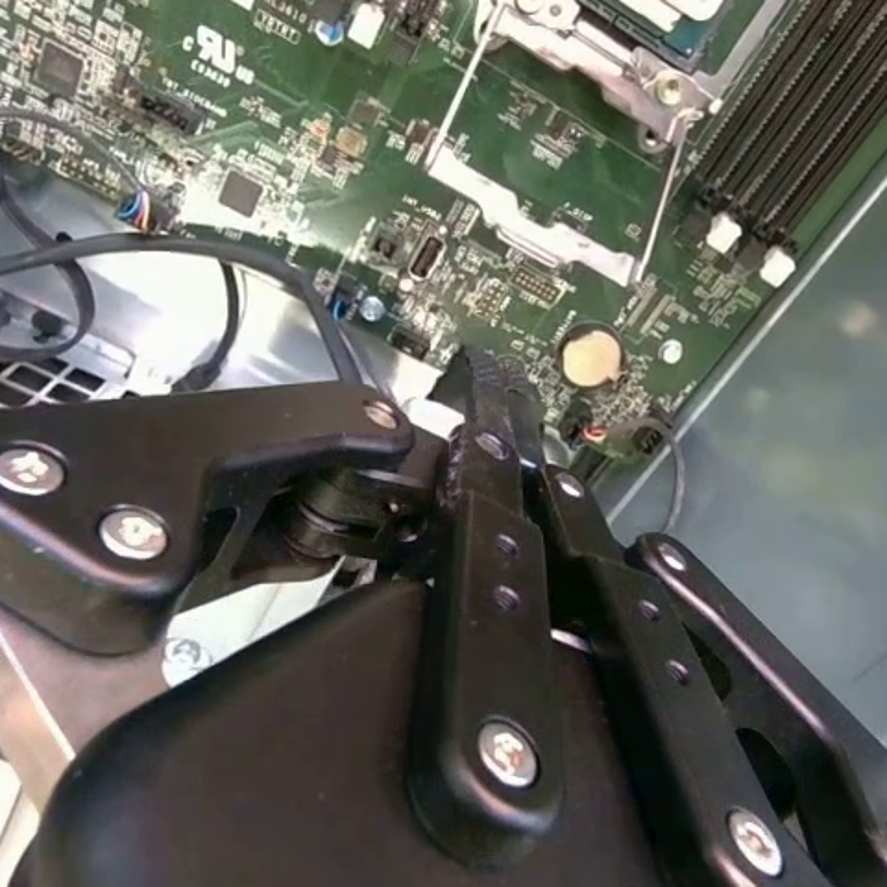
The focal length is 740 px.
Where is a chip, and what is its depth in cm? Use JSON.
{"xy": [60, 69], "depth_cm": 20.8}
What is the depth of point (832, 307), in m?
0.213
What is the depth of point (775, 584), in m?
0.185
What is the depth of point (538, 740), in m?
0.065
